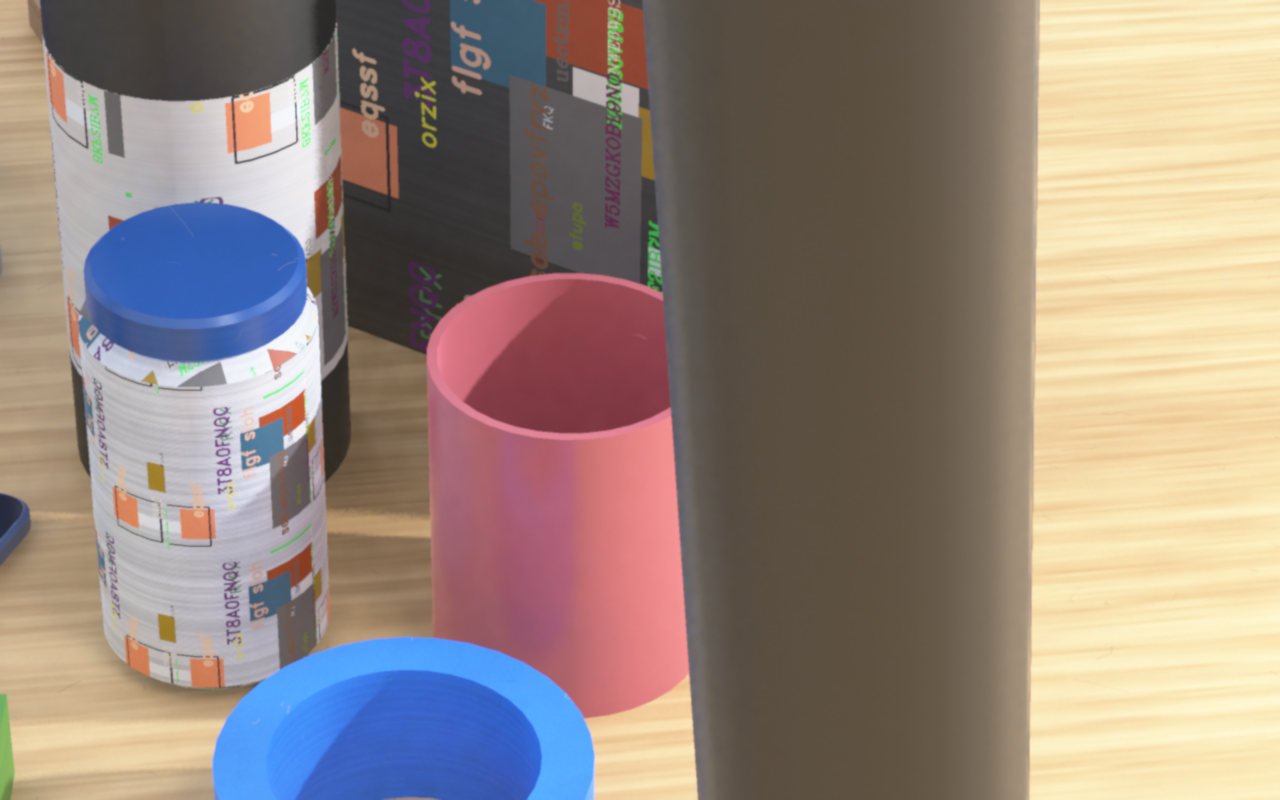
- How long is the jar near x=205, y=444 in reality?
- 14.5 centimeters
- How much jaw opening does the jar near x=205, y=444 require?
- 6.7 centimeters
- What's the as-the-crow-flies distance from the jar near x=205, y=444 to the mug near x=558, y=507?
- 10.2 centimeters
